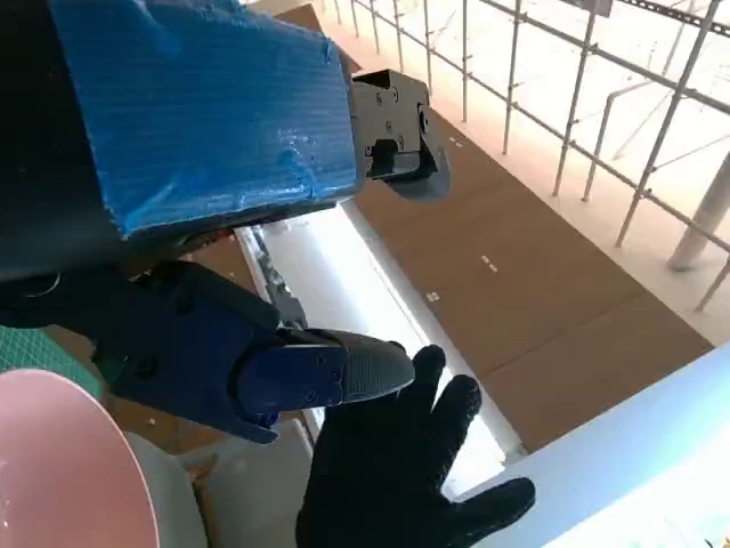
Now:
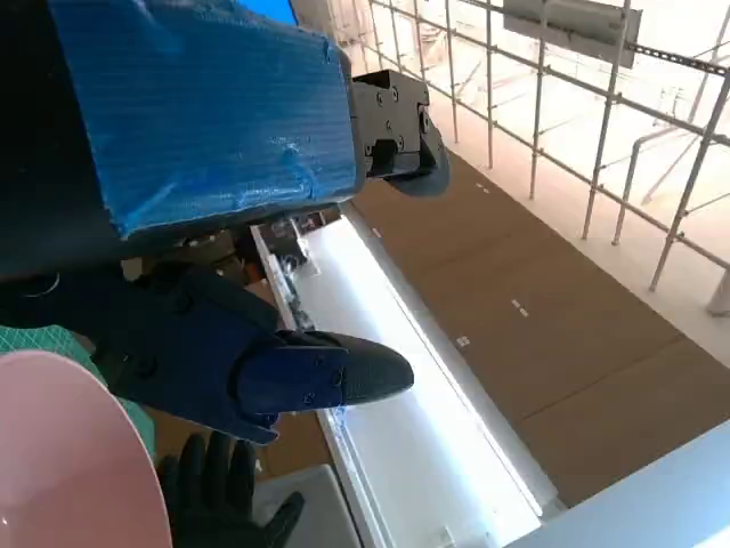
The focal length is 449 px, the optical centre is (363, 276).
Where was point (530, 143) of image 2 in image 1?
[505, 96]
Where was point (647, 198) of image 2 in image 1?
[617, 153]
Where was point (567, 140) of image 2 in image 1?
[541, 94]
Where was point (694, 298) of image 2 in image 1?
[657, 254]
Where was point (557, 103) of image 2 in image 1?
[533, 54]
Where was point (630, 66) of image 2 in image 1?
[607, 15]
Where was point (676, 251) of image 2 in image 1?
[643, 208]
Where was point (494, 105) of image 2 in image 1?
[469, 55]
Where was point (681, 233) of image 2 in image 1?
[648, 189]
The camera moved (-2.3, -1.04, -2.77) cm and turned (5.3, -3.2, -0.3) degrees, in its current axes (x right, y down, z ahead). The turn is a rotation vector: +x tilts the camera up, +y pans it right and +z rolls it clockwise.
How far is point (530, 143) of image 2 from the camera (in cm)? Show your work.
Same point in image 1: (505, 96)
Lens distortion: small
Corrected for the turn = (505, 96) rotated by (-5.3, 3.2, 0.3) degrees = (529, 140)
Disparity in y = 140 - 143 = -3 px, too small to triangulate
Estimated depth ~ 309.0 cm
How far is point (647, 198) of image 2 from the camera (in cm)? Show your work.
Same point in image 1: (617, 153)
Lens distortion: small
Corrected for the turn = (617, 153) rotated by (-5.3, 3.2, 0.3) degrees = (646, 195)
Disparity in y = 195 - 198 = -3 px, too small to triangulate
Estimated depth ~ 242.2 cm
